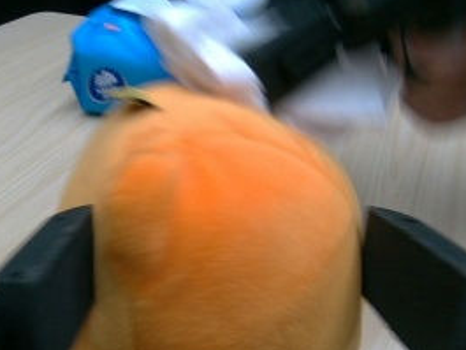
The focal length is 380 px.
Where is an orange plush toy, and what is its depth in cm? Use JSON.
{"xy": [218, 335], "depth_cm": 8.2}
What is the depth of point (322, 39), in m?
0.120
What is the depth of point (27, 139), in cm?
31.0
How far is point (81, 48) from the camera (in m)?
0.298
